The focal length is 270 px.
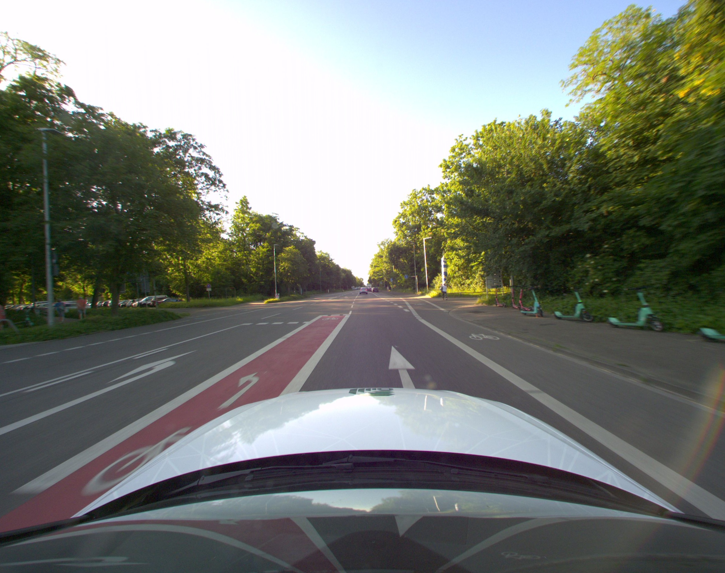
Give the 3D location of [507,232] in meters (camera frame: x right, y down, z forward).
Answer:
(7.03, -2.61, 13.63)

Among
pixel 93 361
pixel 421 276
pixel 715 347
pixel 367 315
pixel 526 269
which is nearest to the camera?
pixel 715 347

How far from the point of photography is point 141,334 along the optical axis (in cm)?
1106

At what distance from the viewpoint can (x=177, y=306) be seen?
128 feet

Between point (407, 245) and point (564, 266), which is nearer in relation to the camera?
point (564, 266)

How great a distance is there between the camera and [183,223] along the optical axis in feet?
45.4

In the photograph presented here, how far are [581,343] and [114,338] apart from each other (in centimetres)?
1487

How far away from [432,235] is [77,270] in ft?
131

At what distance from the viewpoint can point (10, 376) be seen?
535 centimetres

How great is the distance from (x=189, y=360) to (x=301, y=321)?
6542mm

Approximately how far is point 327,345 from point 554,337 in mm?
5889

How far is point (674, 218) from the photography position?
746 centimetres

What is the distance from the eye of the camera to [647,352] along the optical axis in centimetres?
521

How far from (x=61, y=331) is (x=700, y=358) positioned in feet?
63.4

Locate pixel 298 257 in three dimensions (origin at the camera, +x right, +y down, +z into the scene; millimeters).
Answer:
(-11529, -4457, 45390)

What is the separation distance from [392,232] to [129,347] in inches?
1807

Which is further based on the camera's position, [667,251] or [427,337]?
[667,251]

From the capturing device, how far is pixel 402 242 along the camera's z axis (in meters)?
49.6

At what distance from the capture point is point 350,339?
7892mm

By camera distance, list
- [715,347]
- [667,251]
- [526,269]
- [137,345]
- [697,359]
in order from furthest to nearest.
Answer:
[526,269] → [667,251] → [137,345] → [715,347] → [697,359]

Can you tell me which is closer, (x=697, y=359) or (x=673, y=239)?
(x=697, y=359)

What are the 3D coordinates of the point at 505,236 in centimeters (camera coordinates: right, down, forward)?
(700, -243, 1381)

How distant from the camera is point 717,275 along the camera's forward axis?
7.08 m
